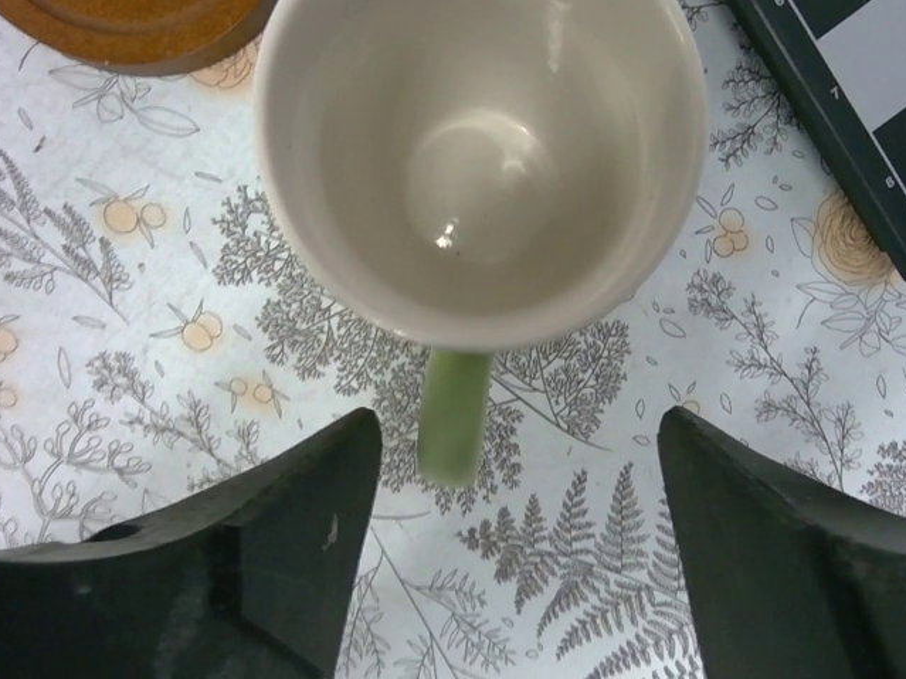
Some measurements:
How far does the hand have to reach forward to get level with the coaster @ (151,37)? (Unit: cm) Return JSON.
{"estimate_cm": 11.7}
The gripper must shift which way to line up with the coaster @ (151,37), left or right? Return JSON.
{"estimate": "left"}
